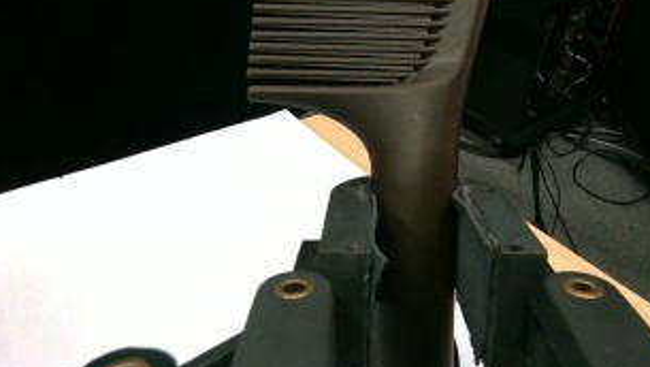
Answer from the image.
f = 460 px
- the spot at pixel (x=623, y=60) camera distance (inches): 61.0
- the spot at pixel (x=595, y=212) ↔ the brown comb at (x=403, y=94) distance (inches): 59.2
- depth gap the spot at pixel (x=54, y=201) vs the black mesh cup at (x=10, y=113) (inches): Not found.
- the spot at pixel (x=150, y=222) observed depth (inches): 16.4
